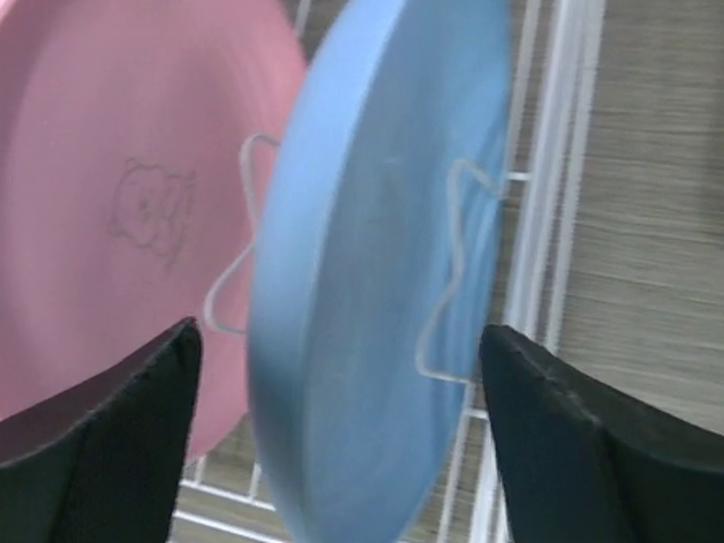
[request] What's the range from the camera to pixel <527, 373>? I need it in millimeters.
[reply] 110 mm.
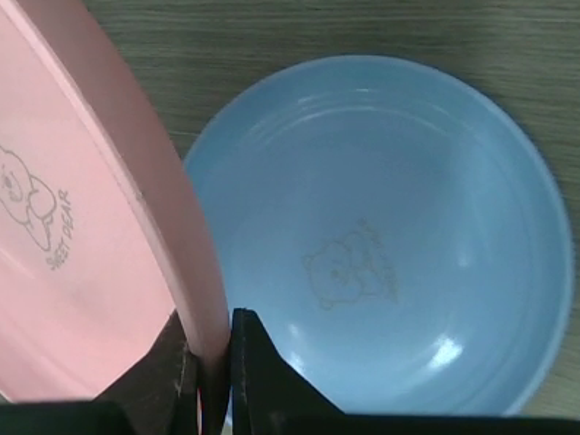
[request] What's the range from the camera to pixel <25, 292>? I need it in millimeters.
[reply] 201 mm.
